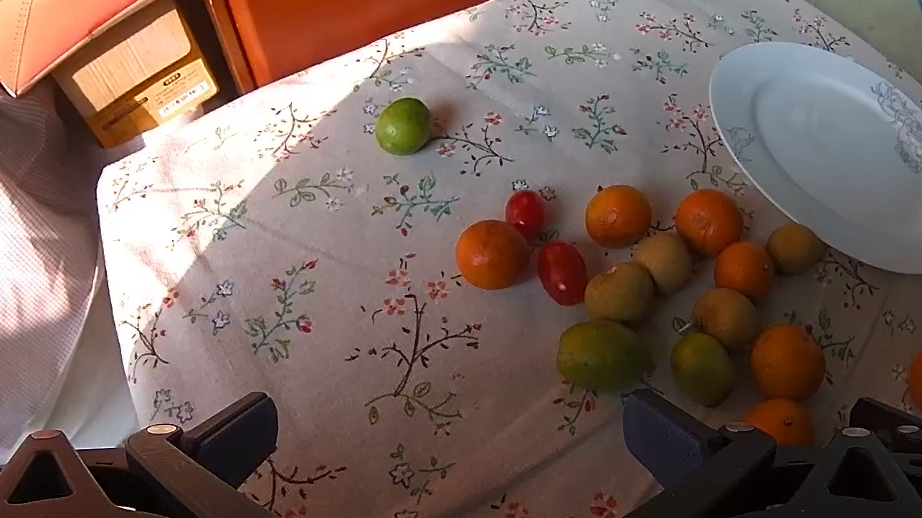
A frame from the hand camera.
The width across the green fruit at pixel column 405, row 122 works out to 1.2 inches.
